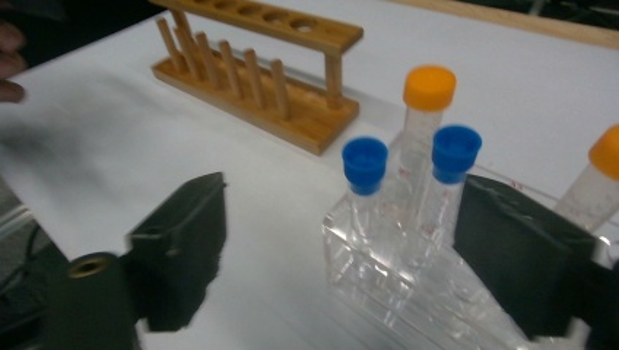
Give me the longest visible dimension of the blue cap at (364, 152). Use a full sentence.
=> A ruler laid along the blue cap at (364, 152) would read about 2.2 cm.
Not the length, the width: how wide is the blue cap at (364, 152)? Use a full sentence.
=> The width across the blue cap at (364, 152) works out to 1.4 cm.
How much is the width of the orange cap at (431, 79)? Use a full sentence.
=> The orange cap at (431, 79) measures 1.9 cm across.
